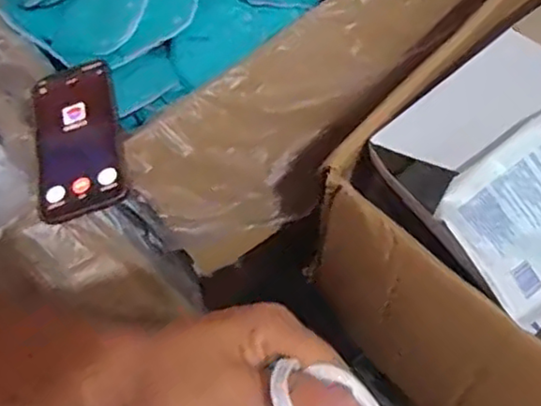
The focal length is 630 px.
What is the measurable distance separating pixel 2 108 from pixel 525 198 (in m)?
0.49

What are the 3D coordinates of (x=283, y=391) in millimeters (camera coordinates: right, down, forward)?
(6, 75, 260)

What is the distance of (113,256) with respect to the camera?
0.59m

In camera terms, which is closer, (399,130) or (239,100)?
(399,130)

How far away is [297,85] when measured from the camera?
633 mm

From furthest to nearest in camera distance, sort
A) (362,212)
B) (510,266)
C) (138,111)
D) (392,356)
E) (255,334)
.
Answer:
(138,111) > (392,356) > (362,212) > (510,266) > (255,334)

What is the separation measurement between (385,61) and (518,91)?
0.568ft

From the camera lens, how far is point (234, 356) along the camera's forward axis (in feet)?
0.91

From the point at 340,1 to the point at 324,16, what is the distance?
0.02 meters

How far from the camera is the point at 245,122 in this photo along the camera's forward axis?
62.0 centimetres

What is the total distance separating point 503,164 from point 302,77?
23.0 cm

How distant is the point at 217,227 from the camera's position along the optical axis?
64.4 centimetres

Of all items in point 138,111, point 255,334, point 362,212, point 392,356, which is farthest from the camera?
point 138,111

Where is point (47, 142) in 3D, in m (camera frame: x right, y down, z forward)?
(-0.197, -0.056, 0.583)

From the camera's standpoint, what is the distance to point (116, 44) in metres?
0.71

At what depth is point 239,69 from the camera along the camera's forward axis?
23.85 inches

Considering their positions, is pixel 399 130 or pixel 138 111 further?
pixel 138 111

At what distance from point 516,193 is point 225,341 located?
0.31 meters

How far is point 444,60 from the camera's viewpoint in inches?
22.98

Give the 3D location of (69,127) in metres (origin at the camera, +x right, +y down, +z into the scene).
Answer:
(-0.177, -0.069, 0.581)

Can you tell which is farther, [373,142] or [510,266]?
[373,142]

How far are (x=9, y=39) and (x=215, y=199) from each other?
0.867 ft

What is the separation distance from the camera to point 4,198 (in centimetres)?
72.1
